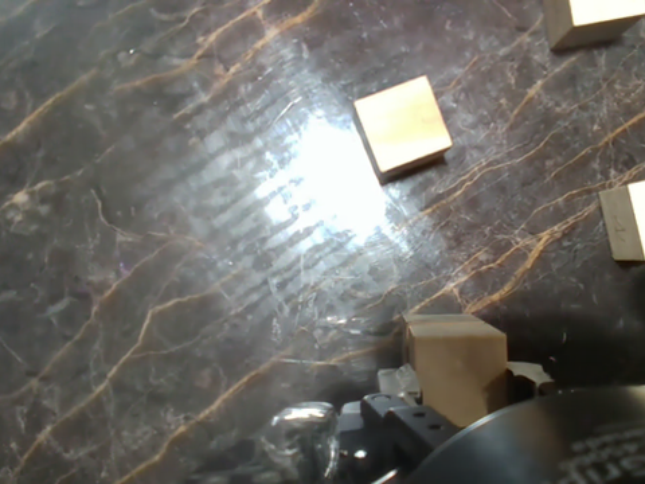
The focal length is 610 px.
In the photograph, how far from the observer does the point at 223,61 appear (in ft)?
0.877

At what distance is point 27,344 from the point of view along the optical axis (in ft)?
0.885

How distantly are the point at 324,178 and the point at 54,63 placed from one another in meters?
0.127

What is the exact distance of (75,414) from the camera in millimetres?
268

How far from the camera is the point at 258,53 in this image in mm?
266

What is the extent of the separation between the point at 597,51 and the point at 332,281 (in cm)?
15.1

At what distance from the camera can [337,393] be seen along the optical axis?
0.858ft

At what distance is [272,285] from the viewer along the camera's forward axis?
0.264m

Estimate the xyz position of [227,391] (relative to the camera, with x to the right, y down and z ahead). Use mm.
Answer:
(-41, 64, 264)

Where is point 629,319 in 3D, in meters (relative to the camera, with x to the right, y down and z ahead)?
(0.131, 0.033, 0.255)

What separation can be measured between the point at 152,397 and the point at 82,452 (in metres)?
0.038

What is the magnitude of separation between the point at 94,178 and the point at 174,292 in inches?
2.37

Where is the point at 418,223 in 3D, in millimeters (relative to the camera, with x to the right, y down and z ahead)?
(42, -8, 261)

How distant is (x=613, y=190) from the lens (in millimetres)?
242

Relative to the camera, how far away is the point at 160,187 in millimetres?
268

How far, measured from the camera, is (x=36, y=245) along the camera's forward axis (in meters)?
0.270

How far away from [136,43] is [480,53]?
5.86 inches
